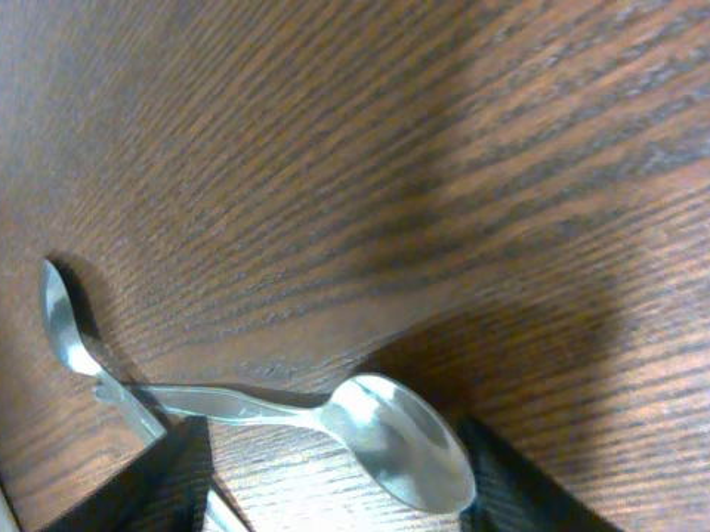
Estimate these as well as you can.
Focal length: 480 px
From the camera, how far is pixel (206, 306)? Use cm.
13.0 cm
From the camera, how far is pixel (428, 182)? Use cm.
9.3 cm
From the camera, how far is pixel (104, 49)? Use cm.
13.0 cm
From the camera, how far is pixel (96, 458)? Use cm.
17.8 cm
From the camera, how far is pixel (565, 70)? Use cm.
7.8 cm
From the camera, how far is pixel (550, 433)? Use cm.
9.1 cm
